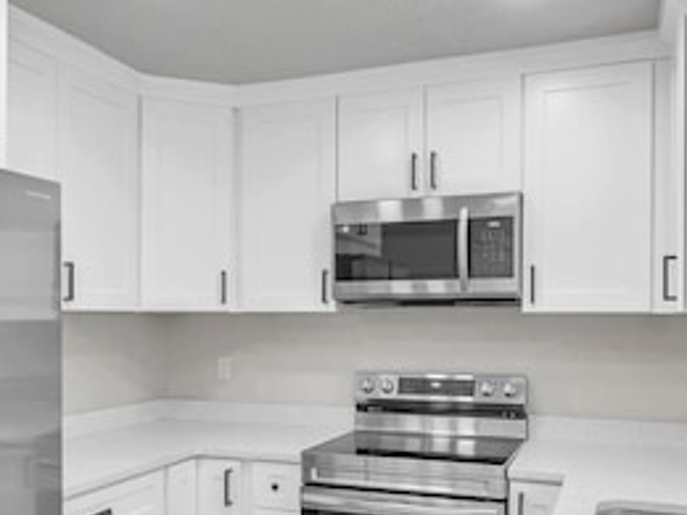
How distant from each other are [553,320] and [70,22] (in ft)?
7.02

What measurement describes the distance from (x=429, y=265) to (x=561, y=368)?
0.75m

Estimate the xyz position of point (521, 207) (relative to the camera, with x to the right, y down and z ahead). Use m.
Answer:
(0.66, -0.18, 2.78)

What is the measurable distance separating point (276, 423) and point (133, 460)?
3.12 ft

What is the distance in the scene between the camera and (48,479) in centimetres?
177

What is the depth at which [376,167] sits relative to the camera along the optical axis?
3043mm

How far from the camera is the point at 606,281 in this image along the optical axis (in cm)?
270

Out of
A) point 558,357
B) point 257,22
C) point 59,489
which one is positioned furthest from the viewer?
point 558,357

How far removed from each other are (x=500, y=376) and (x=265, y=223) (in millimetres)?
1185

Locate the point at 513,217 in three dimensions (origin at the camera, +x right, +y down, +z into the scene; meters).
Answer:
(0.63, -0.14, 2.74)

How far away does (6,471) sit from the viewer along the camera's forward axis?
1.65 meters

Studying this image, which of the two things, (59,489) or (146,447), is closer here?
(59,489)

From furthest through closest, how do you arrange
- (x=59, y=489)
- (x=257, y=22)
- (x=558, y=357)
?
1. (x=558, y=357)
2. (x=257, y=22)
3. (x=59, y=489)

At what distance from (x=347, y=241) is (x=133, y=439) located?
1213 millimetres

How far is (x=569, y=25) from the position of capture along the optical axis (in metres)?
2.62

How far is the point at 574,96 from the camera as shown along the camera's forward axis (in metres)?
2.78

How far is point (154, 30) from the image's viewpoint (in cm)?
265

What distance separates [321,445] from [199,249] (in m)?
0.98

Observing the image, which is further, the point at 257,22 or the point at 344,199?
the point at 344,199

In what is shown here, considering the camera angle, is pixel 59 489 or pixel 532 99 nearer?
pixel 59 489

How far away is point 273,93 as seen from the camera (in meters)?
3.24

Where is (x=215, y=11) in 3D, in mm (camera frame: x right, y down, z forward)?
(-416, -791, 2489)

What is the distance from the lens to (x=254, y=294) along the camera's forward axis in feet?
10.5
